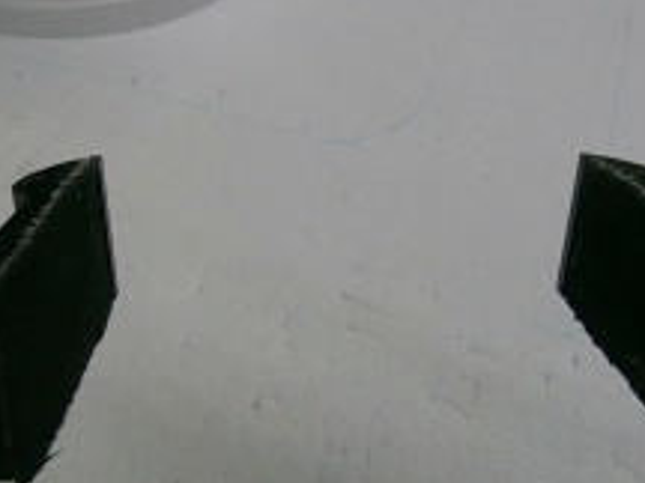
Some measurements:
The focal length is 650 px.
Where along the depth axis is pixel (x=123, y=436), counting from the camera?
Close to 16.0 centimeters.
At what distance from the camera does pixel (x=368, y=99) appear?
The depth is 25.6 centimeters.
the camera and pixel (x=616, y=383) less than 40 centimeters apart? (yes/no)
Yes.
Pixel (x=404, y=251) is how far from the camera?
20.4 centimeters, roughly.
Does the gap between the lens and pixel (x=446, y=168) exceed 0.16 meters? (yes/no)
Yes.
